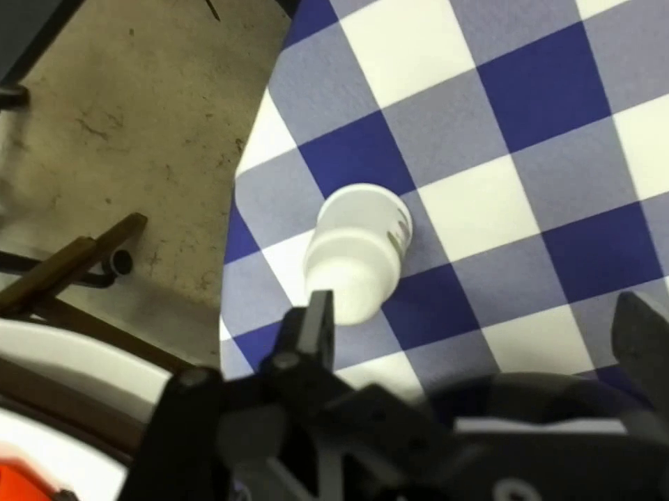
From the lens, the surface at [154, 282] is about 51.6 in away.
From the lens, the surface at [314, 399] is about 4.0 in away.
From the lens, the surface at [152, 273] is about 51.3 in away.
